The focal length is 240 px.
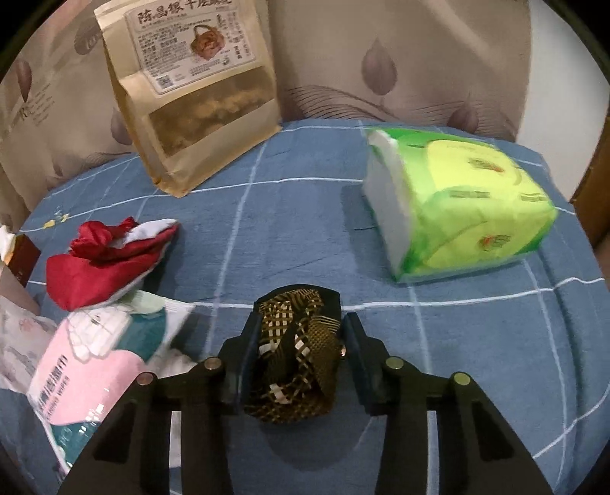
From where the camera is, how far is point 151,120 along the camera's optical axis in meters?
0.14

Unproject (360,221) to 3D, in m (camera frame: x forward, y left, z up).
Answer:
(0.173, -0.043, 0.028)

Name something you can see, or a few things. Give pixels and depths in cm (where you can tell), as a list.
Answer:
- table (290, 213): 18.2 cm
- pink wipes packet (88, 377)
- green tissue pack (458, 202): 9.4 cm
- brown patterned sock (297, 350): 9.3 cm
- red cloth (111, 259): 10.5 cm
- big brown snack bag (198, 95): 17.1 cm

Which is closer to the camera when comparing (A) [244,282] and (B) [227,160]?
(A) [244,282]

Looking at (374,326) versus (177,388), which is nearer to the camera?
(177,388)

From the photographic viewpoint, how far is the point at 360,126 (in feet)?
0.91

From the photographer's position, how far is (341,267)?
15.0 centimetres

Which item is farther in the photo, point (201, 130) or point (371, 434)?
point (201, 130)

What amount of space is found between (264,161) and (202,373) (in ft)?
0.72

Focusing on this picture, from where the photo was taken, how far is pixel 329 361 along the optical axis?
0.09 meters

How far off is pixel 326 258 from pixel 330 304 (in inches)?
1.93

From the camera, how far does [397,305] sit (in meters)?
0.13

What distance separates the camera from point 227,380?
70 millimetres

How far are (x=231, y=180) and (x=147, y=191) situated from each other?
11.8 centimetres

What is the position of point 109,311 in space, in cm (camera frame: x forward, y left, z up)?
(9.1, 10.5, -2.8)

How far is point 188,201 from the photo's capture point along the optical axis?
206 millimetres

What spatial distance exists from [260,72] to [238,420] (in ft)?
1.07

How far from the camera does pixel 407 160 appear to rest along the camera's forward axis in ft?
0.34
